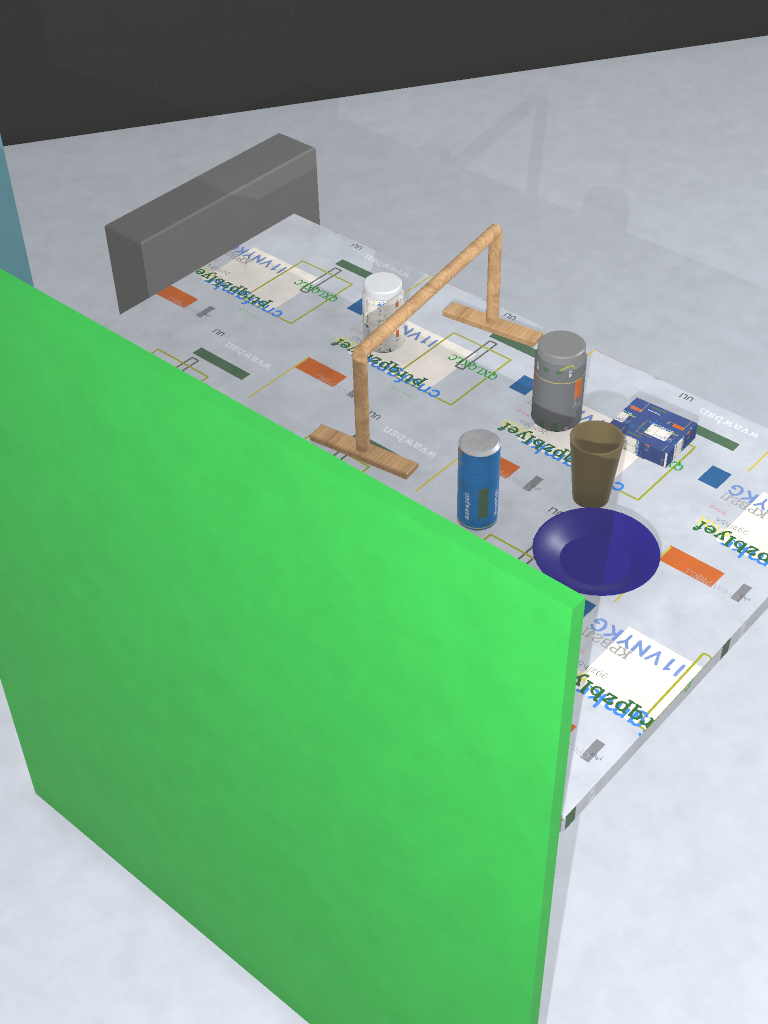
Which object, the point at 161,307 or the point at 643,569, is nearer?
the point at 643,569

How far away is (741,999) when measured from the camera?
2279 mm

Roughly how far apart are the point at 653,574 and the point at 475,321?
1.944ft

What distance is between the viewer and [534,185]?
13.809ft

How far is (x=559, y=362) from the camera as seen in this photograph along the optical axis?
74.39 inches

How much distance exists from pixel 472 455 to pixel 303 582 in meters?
0.330

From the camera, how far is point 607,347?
3599 mm

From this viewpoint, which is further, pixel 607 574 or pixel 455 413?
pixel 455 413

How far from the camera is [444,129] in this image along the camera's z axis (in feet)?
14.695

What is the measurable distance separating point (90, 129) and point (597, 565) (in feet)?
10.638

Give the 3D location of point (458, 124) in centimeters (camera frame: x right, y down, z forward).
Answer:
(23.8, -123.8, 450.2)

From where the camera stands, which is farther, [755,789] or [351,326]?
[755,789]

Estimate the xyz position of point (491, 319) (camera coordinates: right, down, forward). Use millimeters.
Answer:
(163, -293, 2142)

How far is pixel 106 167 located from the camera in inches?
170.81

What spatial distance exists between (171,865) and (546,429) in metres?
0.961

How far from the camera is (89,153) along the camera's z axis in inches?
173.47

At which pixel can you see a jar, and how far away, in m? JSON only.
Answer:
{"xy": [381, 306], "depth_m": 2.056}

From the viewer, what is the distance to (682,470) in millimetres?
1908
